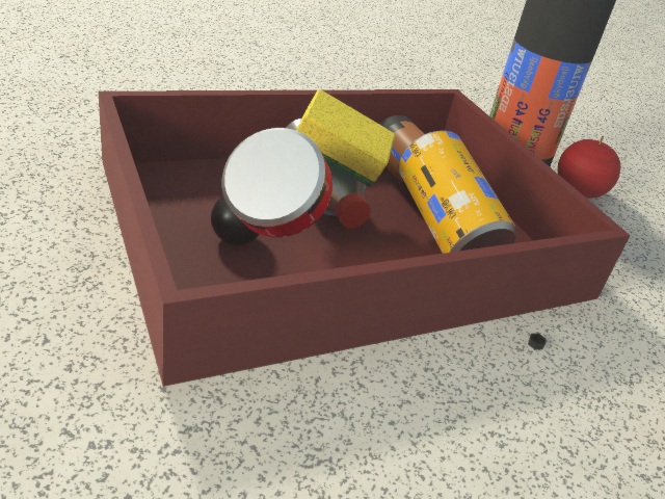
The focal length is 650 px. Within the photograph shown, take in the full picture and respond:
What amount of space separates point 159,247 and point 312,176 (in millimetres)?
130

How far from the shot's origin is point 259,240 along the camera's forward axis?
591 millimetres

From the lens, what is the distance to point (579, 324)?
569 mm

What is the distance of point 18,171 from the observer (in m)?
0.626

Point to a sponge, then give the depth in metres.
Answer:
[347,137], 0.578 metres

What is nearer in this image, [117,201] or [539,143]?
[117,201]

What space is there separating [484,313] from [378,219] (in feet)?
0.516

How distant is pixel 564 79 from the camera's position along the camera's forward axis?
67.5 centimetres

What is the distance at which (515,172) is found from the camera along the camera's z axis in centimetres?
67.6

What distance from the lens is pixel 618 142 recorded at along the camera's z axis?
36.07 inches

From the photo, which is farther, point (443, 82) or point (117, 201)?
point (443, 82)

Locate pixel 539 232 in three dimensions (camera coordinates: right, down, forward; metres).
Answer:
(0.211, -0.018, 0.652)

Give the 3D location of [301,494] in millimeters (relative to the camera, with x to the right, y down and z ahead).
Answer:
(-18, 148, 398)

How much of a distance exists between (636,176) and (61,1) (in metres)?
0.860

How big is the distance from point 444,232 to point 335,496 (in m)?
0.244

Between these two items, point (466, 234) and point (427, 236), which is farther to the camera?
point (427, 236)

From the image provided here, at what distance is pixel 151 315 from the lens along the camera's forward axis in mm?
460

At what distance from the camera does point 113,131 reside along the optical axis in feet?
1.843

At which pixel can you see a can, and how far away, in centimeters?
[277, 182], 51.3 centimeters
